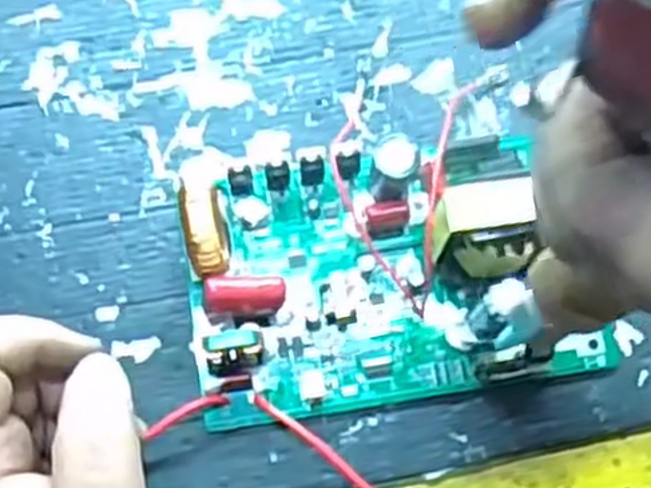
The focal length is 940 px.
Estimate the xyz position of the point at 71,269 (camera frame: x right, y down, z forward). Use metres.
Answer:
(-0.093, 0.009, 0.345)

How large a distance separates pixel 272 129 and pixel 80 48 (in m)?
0.083

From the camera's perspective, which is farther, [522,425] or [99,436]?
[522,425]

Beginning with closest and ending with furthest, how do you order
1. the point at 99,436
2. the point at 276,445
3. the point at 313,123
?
1. the point at 99,436
2. the point at 276,445
3. the point at 313,123

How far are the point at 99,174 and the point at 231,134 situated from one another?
2.07 inches

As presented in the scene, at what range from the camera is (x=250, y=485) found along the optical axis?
1.081 feet

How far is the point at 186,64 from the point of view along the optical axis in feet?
1.223

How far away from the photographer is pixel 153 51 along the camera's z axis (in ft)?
1.226

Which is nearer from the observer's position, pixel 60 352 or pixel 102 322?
pixel 60 352

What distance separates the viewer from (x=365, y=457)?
33.3 centimetres

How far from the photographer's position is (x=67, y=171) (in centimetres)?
35.8

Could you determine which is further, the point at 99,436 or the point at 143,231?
the point at 143,231

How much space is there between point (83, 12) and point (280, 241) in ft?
0.408

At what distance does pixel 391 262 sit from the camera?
1.137ft

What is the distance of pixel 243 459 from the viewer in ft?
1.086

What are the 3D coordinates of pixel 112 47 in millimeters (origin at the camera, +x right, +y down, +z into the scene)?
(-84, -78, 373)

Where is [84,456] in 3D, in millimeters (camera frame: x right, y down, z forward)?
(-63, 56, 248)

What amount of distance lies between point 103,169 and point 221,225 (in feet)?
0.170

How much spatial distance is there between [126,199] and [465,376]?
142 millimetres

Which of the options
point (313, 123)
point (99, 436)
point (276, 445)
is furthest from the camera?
point (313, 123)

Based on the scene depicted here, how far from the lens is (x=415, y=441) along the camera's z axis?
0.335 meters

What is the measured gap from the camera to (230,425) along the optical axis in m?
0.333

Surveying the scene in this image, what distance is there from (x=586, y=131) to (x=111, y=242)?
21.6cm
